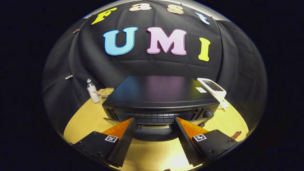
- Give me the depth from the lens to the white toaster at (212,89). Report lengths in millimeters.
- approx. 322 millimeters
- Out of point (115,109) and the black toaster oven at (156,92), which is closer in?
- point (115,109)
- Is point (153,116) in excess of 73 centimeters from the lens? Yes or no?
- no
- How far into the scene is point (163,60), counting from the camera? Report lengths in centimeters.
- approx. 63.6 centimeters
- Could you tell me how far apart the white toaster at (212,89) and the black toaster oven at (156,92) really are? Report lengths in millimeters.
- approx. 315 millimeters
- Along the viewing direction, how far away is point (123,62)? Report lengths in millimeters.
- approx. 606 millimeters
